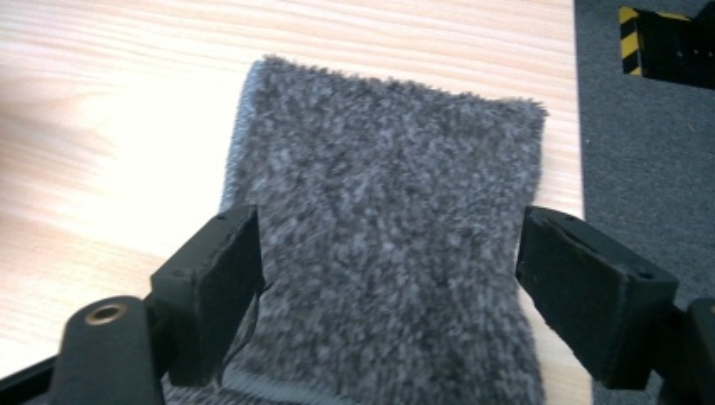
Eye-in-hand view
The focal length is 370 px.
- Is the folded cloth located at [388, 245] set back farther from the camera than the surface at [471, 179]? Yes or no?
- no
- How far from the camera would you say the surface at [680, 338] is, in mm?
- 61 mm
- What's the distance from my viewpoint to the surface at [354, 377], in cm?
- 11 cm
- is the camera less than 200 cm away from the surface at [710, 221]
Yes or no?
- yes
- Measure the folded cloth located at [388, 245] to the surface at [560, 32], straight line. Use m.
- 0.19 m
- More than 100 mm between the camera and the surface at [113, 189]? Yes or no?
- yes
